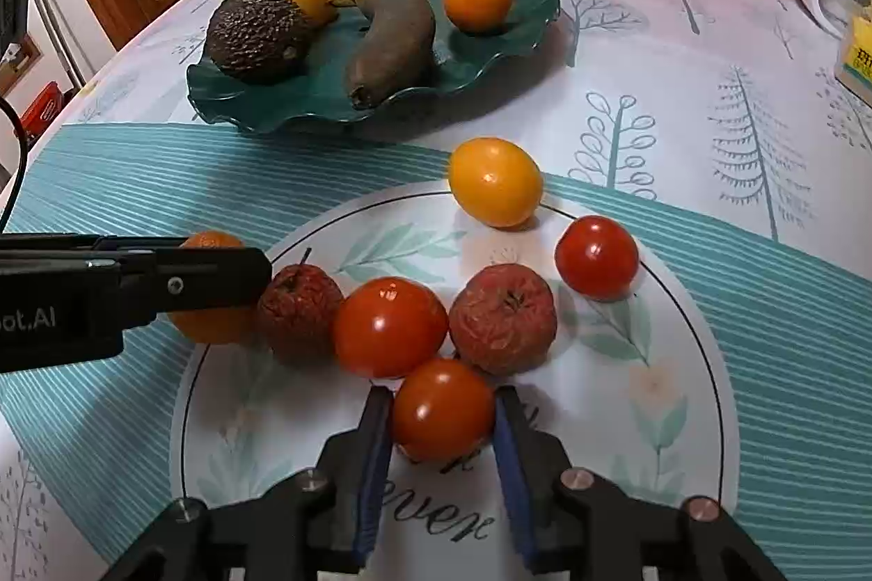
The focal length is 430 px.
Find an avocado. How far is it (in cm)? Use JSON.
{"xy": [259, 36], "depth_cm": 18.9}
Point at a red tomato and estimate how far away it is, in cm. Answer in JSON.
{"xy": [391, 325], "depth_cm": 11.3}
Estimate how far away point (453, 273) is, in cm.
15.2
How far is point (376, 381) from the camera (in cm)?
13.3
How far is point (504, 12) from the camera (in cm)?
20.1
